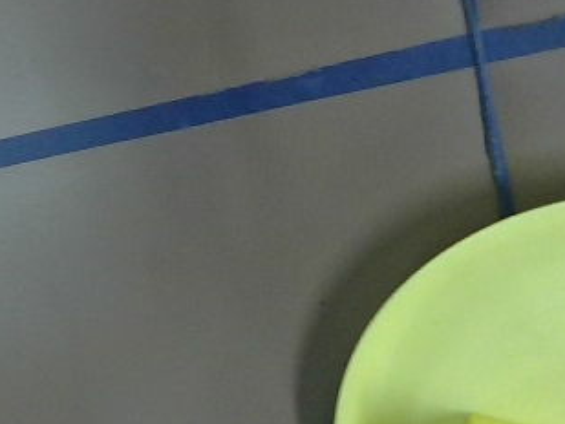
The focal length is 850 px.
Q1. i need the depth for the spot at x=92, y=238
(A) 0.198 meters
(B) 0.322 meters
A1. B

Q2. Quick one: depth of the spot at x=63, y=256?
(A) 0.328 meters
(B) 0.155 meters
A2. A

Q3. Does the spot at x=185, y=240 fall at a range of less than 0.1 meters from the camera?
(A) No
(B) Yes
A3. A

